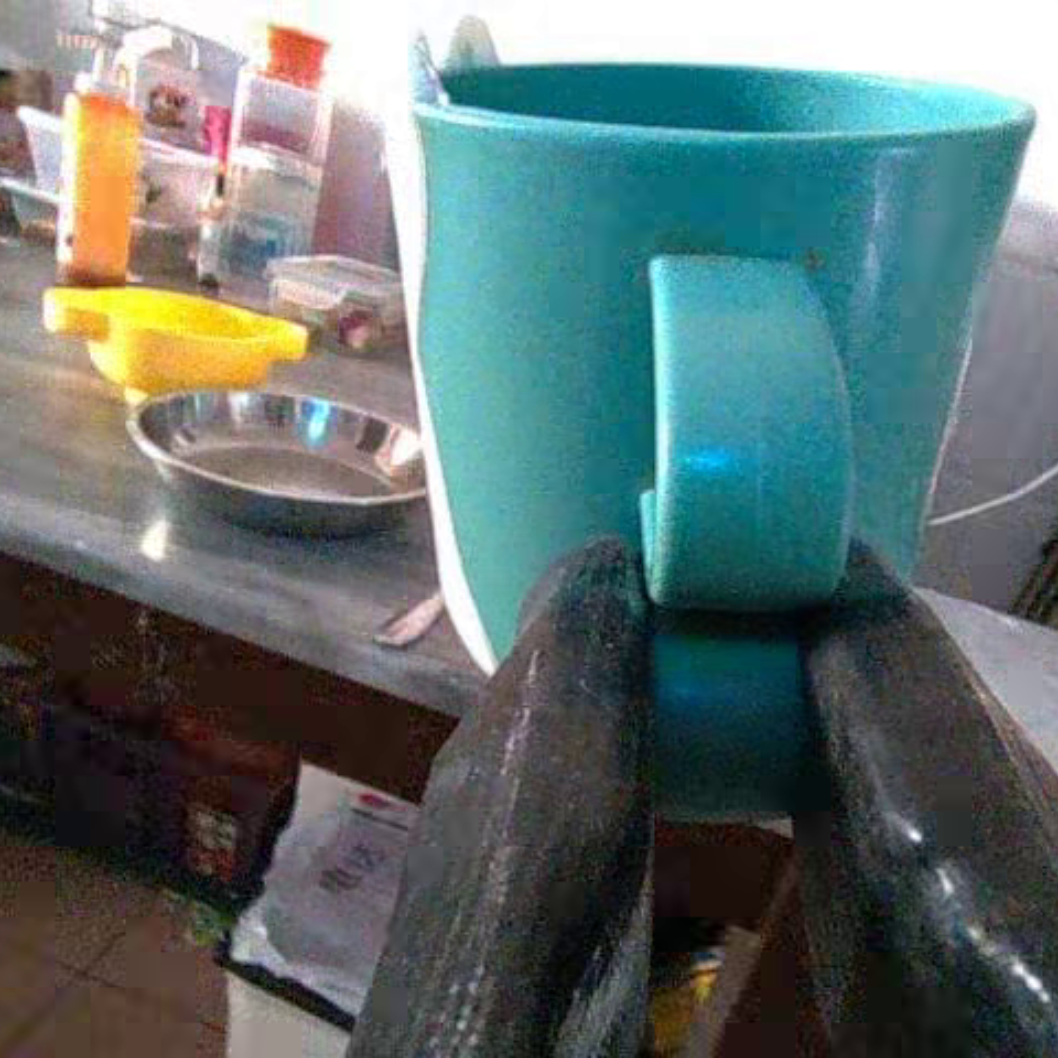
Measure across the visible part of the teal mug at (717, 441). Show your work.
Physical size ≈ 6.7 cm
Edge pixels: (426, 425), (938, 454)
Size in the image = √((938 - 426)² + (454 - 425)²) = 513 px
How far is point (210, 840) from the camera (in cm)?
105.7
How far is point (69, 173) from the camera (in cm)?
70.0
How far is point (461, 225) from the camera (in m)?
0.096
